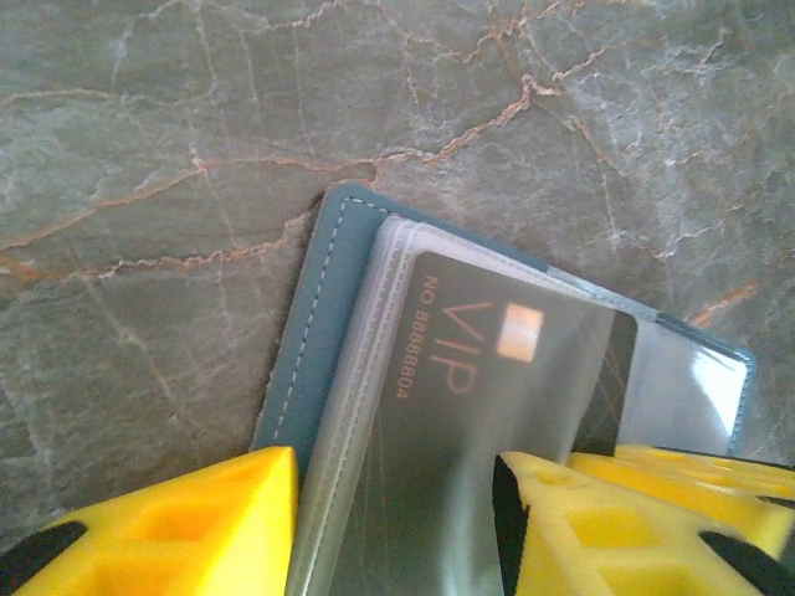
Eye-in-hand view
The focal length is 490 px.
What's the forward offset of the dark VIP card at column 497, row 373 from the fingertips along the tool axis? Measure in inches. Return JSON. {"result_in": 0.8}
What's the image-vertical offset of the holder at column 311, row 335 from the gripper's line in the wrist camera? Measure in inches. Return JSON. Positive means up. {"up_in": 0.9}
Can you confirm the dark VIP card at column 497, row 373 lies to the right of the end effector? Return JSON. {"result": true}
